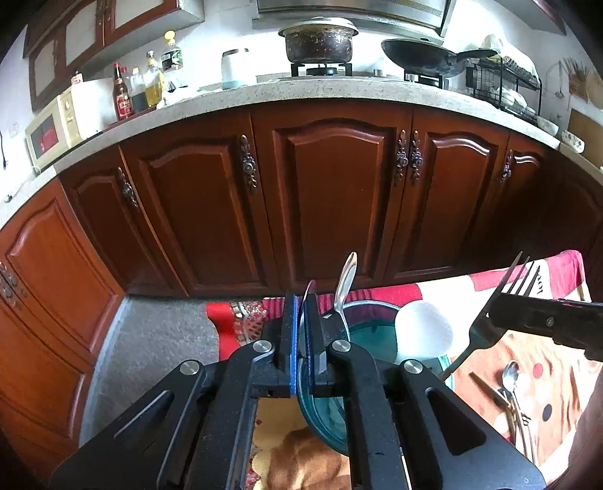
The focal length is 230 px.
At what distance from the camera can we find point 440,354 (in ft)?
0.415

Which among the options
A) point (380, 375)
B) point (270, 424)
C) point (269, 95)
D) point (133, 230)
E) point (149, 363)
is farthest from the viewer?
point (149, 363)

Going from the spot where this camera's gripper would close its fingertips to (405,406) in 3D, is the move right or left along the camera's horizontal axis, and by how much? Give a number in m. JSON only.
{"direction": "right", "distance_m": 0.033}

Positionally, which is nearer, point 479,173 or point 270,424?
point 270,424

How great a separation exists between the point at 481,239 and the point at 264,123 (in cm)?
89.9

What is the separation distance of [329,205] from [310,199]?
0.059 m

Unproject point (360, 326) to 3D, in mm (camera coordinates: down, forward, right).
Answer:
(64, 177, 50)

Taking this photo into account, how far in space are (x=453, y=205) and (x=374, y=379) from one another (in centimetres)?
77.5

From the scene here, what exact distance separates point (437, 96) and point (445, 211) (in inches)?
14.97

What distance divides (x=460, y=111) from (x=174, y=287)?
115.4cm

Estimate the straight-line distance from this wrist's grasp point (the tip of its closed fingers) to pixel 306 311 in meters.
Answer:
0.026

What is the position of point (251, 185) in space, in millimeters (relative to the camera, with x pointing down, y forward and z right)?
(-161, 590, -123)

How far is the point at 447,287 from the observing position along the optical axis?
0.869 ft

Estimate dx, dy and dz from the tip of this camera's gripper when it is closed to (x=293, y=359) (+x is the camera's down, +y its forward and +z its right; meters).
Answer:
(0.006, -0.054, -0.001)

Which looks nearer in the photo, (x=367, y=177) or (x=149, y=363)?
(x=367, y=177)

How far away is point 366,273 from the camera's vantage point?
32.69 inches

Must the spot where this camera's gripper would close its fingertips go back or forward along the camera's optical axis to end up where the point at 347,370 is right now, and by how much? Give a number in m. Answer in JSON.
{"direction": "back", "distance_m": 0.061}

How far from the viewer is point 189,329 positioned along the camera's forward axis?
0.860 meters

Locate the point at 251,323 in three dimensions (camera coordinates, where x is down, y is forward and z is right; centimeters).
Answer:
(9.7, 27.8, -5.9)

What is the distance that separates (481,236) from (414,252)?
326 millimetres

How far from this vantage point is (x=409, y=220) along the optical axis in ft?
2.212

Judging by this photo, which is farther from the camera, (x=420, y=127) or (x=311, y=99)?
(x=420, y=127)

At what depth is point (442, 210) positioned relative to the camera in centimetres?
65.0

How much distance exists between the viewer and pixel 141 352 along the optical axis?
0.760 metres

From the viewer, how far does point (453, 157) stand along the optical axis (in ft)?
1.736

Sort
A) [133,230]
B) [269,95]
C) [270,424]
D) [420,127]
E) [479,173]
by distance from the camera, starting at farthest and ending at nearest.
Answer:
1. [133,230]
2. [479,173]
3. [420,127]
4. [269,95]
5. [270,424]

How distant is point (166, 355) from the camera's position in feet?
2.502
